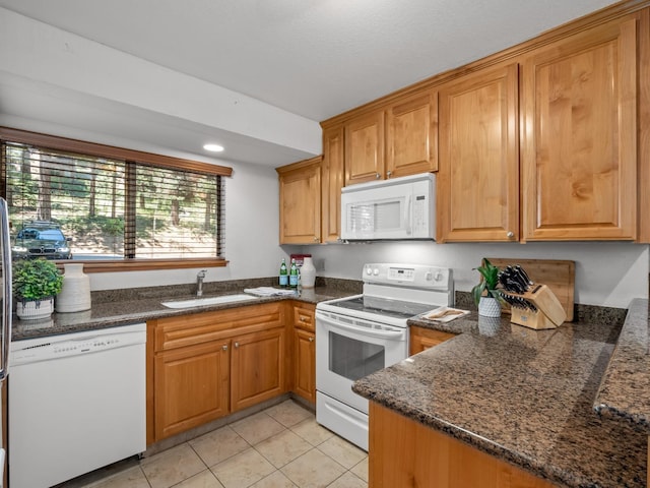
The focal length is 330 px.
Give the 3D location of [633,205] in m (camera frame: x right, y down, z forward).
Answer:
(1.35, -0.17, 1.45)

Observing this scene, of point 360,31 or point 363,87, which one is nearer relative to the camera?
point 360,31

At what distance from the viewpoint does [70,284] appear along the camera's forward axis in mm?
2018

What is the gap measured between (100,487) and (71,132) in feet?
7.12

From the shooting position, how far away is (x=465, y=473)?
80 centimetres

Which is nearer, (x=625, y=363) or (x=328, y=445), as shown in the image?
(x=625, y=363)

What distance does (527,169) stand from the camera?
175 centimetres

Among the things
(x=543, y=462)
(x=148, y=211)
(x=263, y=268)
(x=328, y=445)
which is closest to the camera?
(x=543, y=462)

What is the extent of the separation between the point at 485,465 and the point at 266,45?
6.50 feet

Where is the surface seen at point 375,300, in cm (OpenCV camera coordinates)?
(39, 43, 254)

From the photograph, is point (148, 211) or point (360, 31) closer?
point (360, 31)

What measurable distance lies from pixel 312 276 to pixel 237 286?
2.34ft

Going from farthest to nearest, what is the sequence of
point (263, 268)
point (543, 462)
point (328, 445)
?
point (263, 268) → point (328, 445) → point (543, 462)

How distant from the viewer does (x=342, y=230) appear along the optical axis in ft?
8.50

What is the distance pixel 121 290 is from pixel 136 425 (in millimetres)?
958

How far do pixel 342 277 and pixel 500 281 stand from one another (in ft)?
5.19

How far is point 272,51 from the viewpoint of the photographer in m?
1.81

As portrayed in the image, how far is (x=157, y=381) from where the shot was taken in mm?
2066

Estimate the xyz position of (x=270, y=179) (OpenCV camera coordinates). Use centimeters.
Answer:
(-55, -66, 337)

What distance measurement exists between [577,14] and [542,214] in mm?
932

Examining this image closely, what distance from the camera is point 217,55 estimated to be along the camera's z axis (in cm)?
186

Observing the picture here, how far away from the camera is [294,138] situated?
2648mm

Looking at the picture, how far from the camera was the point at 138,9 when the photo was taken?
4.91ft
